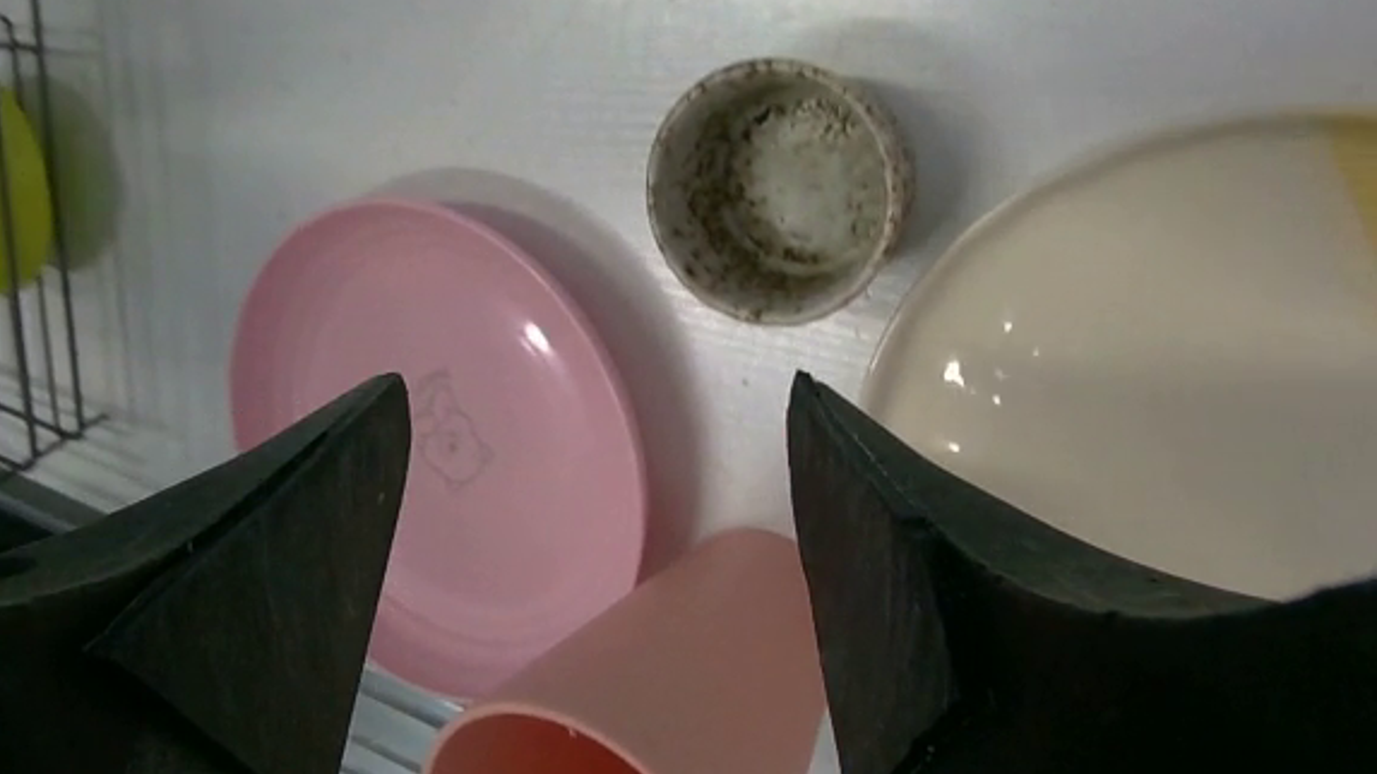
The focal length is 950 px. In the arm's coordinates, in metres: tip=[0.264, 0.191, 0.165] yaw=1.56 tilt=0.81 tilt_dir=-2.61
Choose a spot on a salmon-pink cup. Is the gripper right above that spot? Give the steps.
Salmon-pink cup: at (652, 743)
Spot straight below the gripper: (846, 259)
Gap right in the image ≈ -0.009 m
Gap up in the image ≈ -0.092 m
Image right, in the arm's axes = (cos(yaw), sin(yaw)) = (cos(1.56), sin(1.56)) = (0.011, 1.000)
Image up, in the arm's axes = (-sin(yaw), cos(yaw)) = (-1.000, 0.011)
Move = gap right * image right + gap up * image up = -0.009 * (0.011, 1.000) + (-0.092) * (-1.000, 0.011) = (0.092, -0.010) m
New position = tip + move = (0.264, 0.191) + (0.092, -0.010) = (0.356, 0.181) m
Length of the move = sqrt(0.092^2 + (-0.010)^2) = 0.093 m
Lined up (within 0.02 m)? 0.093 >= 0.02, so no
